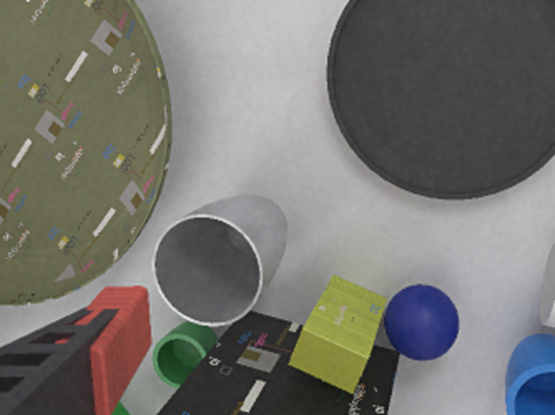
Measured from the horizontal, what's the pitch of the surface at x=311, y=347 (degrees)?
around 0°
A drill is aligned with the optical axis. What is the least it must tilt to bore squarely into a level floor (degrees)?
around 21°
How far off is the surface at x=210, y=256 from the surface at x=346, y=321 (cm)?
around 9 cm
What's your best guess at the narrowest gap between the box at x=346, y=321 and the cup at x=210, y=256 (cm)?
around 3 cm
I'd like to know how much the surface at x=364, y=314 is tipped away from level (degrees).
around 90°
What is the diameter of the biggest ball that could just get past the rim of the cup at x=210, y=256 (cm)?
around 6 cm
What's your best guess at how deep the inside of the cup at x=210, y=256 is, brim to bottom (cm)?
around 8 cm
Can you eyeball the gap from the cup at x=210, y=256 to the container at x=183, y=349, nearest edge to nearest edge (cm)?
around 5 cm
